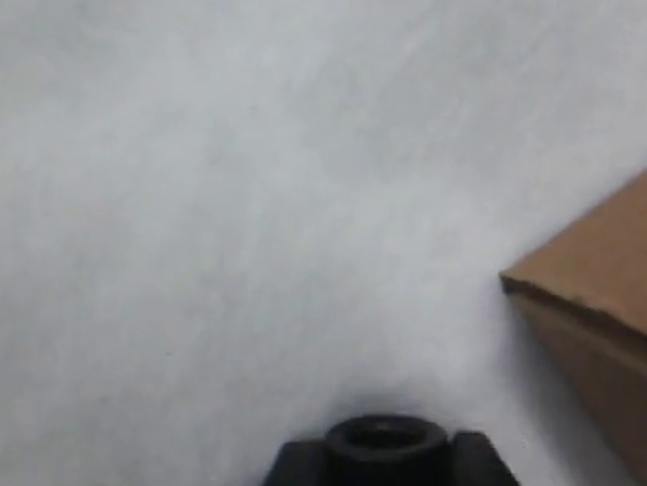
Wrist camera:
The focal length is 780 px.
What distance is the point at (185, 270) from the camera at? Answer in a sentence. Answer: In camera coordinates, the point at (185, 270) has a depth of 108mm.
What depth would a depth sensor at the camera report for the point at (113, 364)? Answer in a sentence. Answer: From the lens, the point at (113, 364) is about 109mm away.
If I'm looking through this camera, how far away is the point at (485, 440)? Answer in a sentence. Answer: The picture puts the point at (485, 440) at a depth of 112mm.
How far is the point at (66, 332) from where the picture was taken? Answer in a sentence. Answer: In this image, the depth of the point at (66, 332) is roughly 108mm.
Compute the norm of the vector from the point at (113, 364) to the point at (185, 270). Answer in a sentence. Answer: The point at (113, 364) and the point at (185, 270) are 16mm apart.
